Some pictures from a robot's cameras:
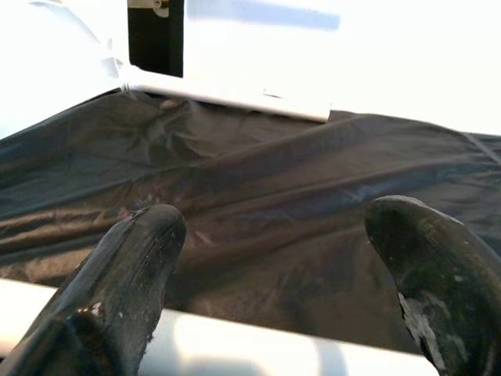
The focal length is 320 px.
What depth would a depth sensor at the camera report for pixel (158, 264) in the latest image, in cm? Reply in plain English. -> I'd say 7.8 centimeters.
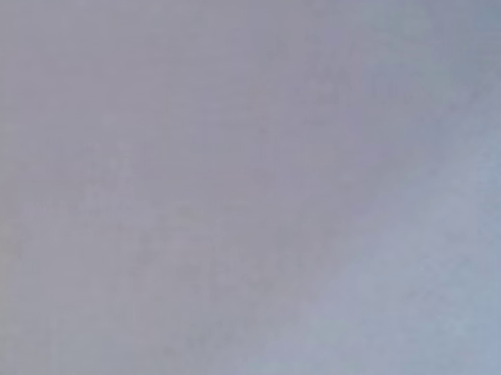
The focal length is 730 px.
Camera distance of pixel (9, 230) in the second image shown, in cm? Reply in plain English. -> Roughly 8.8 centimeters from the viewpoint.
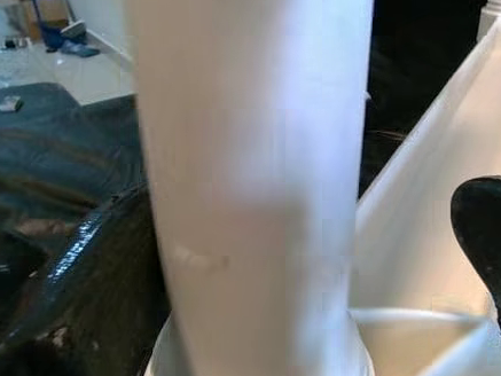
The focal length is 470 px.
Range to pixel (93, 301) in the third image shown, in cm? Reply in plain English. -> Maybe 6.4 centimeters.
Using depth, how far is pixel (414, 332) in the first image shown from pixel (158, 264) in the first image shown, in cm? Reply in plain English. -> Around 6.6 centimeters.
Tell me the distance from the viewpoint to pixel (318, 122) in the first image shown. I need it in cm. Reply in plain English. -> 55.5 centimeters, roughly.
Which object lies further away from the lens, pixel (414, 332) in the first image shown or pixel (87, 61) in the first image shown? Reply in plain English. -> That would be pixel (87, 61) in the first image shown.
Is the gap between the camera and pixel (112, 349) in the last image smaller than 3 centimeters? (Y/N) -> N
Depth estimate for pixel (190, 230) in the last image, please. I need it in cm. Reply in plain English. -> Roughly 6.9 centimeters from the viewpoint.
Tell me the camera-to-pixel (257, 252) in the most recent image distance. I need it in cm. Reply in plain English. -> It's 6.9 centimeters away.
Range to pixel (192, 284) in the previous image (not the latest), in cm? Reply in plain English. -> Close to 9.0 centimeters.
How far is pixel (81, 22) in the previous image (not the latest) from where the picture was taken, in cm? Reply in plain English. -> Somewhere near 8.3 centimeters.
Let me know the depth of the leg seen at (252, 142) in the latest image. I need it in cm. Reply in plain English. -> Its depth is about 6.2 centimeters.
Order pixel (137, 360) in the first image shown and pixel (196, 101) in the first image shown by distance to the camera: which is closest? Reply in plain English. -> Pixel (137, 360) in the first image shown, I think.
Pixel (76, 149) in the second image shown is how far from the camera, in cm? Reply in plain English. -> Close to 8.6 centimeters.
